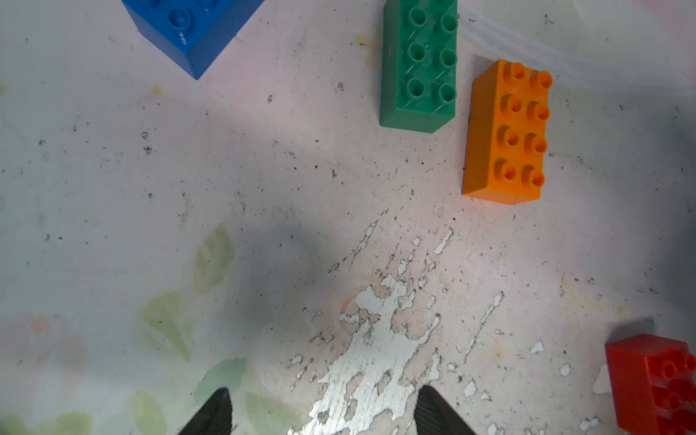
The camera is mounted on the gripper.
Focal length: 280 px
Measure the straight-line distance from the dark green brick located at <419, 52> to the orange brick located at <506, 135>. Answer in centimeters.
5.7 centimetres

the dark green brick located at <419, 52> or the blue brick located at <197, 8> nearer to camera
the blue brick

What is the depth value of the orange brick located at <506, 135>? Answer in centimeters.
14.7 centimetres

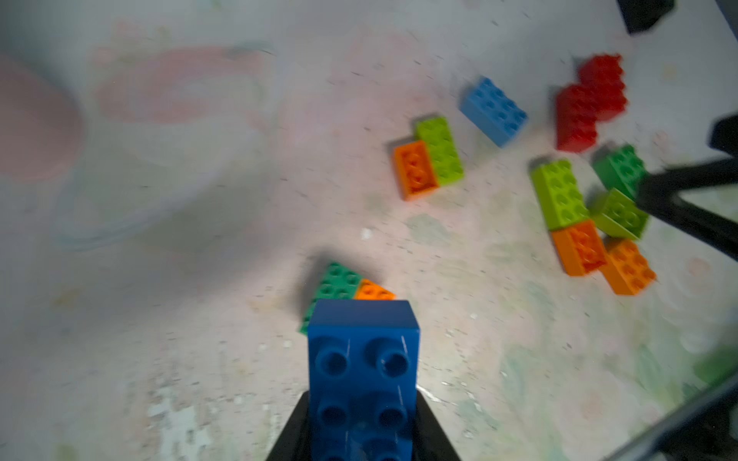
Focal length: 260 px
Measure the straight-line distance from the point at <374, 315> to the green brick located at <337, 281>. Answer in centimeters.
14.6 centimetres

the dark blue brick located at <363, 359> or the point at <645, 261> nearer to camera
the dark blue brick located at <363, 359>

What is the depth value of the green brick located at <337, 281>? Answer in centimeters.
22.2 centimetres

